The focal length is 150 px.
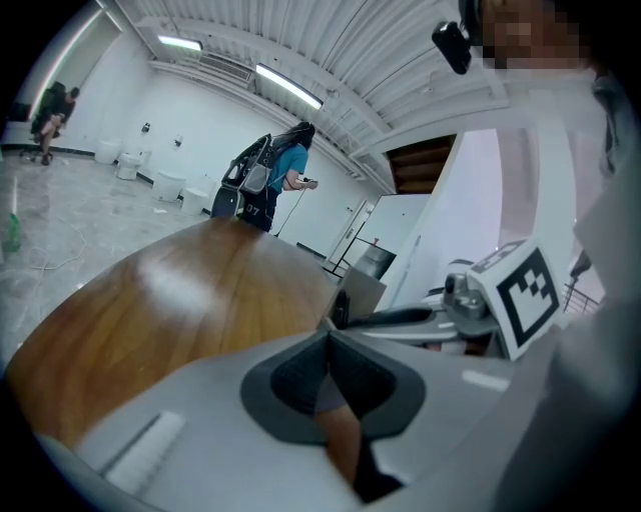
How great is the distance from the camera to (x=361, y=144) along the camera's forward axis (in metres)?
2.275

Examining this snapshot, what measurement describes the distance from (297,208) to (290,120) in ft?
5.797

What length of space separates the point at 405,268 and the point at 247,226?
108.2 cm

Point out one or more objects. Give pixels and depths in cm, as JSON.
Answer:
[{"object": "pen holder", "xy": [361, 293], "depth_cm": 17.3}]

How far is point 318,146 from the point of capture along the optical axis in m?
2.734

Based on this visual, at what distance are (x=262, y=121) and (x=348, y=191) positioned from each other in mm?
2400

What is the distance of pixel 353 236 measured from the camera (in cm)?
370.7

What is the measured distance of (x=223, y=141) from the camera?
7.158 feet

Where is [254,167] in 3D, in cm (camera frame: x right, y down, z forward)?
(-42.3, -55.7, 82.3)

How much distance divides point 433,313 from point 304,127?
1369 millimetres

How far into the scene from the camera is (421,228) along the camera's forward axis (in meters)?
1.045

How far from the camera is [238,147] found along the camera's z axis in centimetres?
233.4

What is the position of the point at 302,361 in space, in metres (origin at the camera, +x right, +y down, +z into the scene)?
(-0.011, 0.060, 0.075)

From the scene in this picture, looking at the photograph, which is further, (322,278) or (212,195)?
(212,195)

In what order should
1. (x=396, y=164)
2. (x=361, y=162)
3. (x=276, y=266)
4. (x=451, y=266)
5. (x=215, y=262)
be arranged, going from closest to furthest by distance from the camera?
(x=215, y=262)
(x=276, y=266)
(x=451, y=266)
(x=396, y=164)
(x=361, y=162)

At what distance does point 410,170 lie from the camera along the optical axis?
81.95 inches

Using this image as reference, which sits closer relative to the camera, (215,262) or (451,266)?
(215,262)

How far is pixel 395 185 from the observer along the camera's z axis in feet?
7.801
